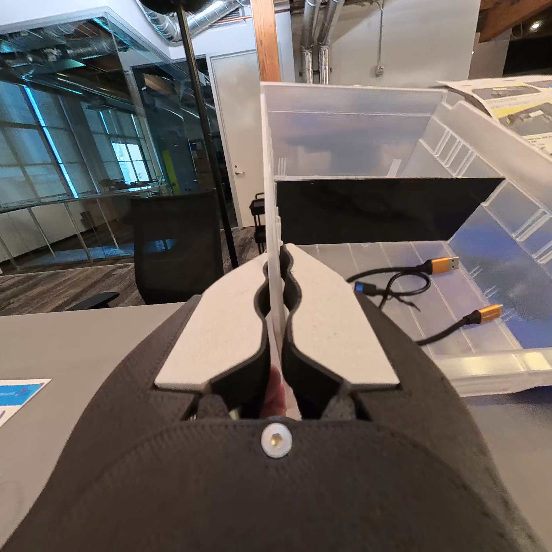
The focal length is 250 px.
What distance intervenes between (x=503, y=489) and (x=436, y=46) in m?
5.463

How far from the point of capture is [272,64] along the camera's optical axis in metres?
2.208

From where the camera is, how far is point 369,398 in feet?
0.199

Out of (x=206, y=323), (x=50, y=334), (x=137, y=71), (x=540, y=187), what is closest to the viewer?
(x=206, y=323)

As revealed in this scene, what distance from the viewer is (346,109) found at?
10.42 inches

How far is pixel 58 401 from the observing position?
50.9 cm

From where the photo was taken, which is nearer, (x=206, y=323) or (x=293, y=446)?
(x=293, y=446)

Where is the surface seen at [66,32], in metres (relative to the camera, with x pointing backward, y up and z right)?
(-2.853, 2.869, -2.465)

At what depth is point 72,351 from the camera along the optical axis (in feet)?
2.130

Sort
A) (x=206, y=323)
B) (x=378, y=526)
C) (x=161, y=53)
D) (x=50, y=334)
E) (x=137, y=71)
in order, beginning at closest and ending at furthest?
1. (x=378, y=526)
2. (x=206, y=323)
3. (x=50, y=334)
4. (x=161, y=53)
5. (x=137, y=71)

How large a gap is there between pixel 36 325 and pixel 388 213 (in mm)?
1053

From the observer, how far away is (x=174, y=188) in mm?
4651

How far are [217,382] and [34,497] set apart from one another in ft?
1.710

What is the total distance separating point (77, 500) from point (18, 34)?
4.781 meters

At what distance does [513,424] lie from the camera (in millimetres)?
251

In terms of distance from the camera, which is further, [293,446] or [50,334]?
[50,334]

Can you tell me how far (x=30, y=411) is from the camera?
0.495 meters

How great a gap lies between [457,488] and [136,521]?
0.177 feet

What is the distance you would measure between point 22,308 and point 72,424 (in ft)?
9.729

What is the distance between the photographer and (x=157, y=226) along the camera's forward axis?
1.044 meters

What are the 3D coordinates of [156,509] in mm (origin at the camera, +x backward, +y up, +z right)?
(-42, -38, -20)

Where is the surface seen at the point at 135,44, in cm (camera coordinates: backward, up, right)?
(-280.9, 269.6, -162.9)

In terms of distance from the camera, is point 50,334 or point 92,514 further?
point 50,334
